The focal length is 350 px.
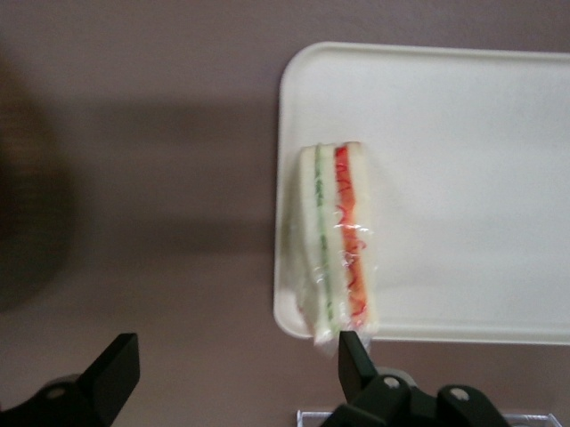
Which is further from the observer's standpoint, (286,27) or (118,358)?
(286,27)

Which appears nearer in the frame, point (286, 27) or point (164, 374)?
point (286, 27)

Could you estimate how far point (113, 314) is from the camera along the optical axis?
34.9 centimetres

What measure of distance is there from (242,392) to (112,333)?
0.515 ft

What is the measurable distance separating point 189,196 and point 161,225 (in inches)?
1.57

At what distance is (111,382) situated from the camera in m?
0.119

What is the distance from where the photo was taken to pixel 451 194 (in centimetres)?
29.8

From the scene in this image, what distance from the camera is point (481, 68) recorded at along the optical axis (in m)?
0.259

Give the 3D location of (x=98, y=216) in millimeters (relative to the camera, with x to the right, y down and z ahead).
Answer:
(-169, -1, 307)

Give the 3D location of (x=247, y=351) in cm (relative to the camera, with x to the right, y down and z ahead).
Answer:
(-4.3, 14.3, 36.9)

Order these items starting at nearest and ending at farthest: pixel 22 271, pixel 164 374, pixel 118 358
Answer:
pixel 118 358 → pixel 22 271 → pixel 164 374

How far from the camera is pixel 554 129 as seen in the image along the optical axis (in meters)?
0.277

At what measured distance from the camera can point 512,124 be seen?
275mm

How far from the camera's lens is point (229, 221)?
1.017 feet

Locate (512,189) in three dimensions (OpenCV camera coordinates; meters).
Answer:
(0.194, -0.025, 0.296)

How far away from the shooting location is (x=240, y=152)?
0.937ft

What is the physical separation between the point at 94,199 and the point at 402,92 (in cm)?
27.2

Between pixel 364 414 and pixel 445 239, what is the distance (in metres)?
0.263

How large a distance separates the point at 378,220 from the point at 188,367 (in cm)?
25.9

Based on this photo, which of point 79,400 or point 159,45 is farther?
point 159,45

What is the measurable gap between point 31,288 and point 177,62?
26.3 centimetres

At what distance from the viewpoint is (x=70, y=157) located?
28.6cm

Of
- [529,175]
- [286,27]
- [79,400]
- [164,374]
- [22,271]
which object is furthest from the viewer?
[164,374]
